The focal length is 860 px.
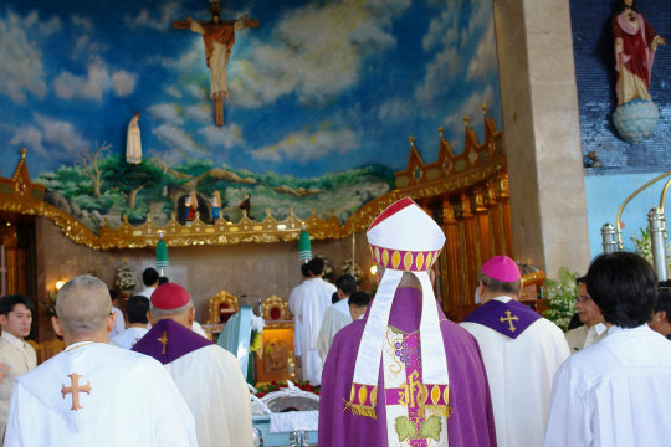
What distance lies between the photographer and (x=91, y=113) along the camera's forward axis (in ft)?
52.7

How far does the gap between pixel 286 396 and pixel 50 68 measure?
1204 cm

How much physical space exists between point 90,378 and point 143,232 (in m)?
12.9

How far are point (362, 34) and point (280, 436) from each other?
12.4 m

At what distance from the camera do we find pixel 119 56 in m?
16.4

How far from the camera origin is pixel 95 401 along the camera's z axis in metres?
2.89

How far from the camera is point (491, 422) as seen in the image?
3.44m

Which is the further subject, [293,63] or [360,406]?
[293,63]

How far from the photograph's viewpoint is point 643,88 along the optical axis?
37.3ft

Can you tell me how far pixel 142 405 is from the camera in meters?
2.93

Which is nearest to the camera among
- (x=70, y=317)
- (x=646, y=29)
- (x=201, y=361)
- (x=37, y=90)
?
(x=70, y=317)

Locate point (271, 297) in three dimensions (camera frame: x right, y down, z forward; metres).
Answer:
(-1.17, 1.35, 15.62)

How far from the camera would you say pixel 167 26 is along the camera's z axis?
1655 cm

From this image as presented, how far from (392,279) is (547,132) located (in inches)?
315

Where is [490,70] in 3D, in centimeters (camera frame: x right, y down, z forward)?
(229, -228, 1300)

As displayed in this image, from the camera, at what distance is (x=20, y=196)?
1422cm

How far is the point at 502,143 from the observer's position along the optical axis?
40.6ft

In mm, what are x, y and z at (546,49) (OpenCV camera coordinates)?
(2655, -2204, 11083)

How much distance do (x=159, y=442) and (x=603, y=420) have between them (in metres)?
1.52

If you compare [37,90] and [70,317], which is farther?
[37,90]

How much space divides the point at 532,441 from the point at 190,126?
1349 cm

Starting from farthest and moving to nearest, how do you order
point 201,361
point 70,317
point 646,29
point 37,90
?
point 37,90
point 646,29
point 201,361
point 70,317

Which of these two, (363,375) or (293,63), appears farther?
(293,63)
